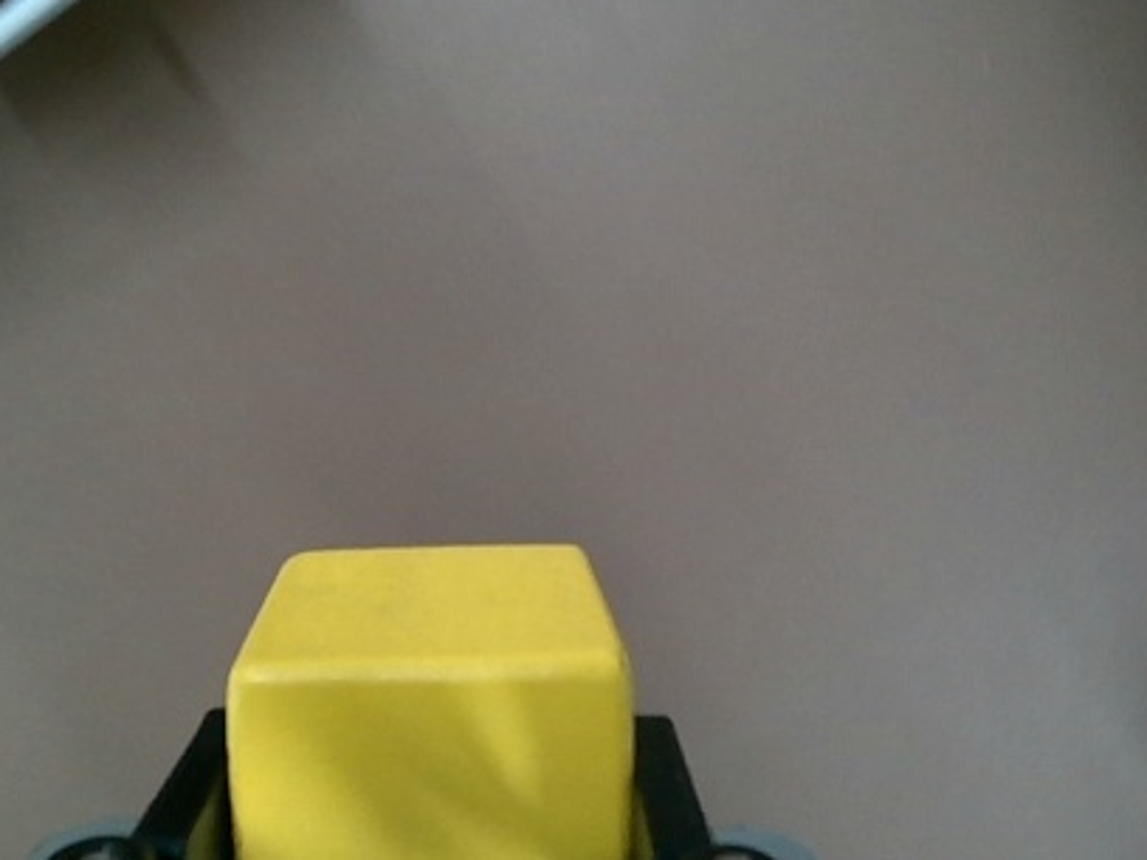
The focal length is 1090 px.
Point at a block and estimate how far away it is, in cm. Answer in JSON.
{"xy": [432, 810], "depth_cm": 13.4}
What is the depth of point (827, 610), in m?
0.55
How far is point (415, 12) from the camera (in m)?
0.53
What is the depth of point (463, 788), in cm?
13.3
